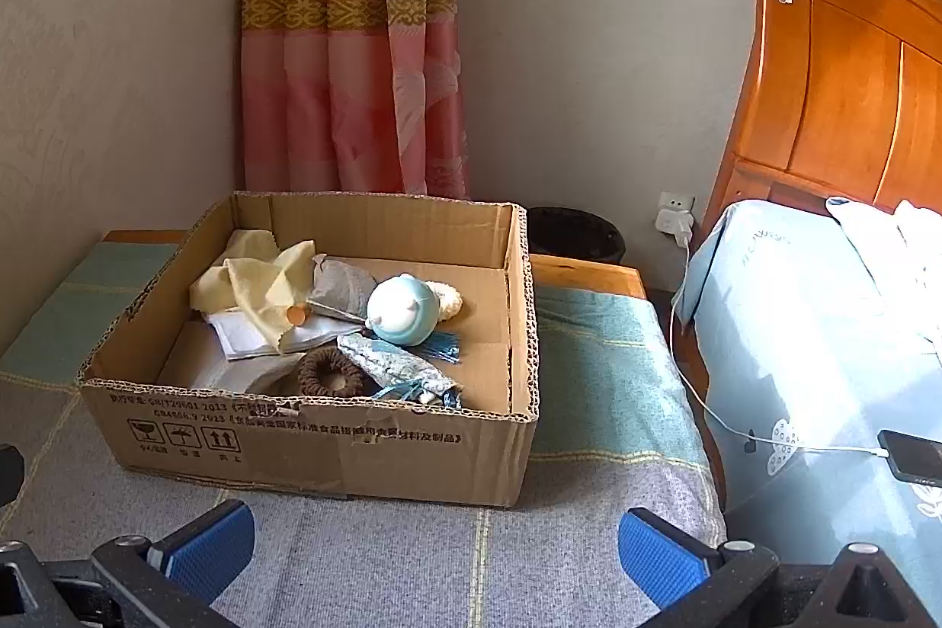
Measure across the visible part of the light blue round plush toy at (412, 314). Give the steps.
Actual size ≈ 4.8 cm
Edge pixels: (370, 295), (436, 325)
Size in the image = √((436 - 370)² + (325 - 295)²) = 72 px
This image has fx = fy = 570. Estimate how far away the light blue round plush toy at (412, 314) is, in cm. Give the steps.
Distance = focal length × actual size / size in the image = 570 × 4.8 / 72 = 38.0 cm
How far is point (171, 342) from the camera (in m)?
0.379
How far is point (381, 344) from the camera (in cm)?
34.7
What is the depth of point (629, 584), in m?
0.285
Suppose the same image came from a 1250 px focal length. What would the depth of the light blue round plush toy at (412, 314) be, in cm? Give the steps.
Distance = focal length × actual size / size in the image = 1250 × 4.8 / 72 = 83.3 cm
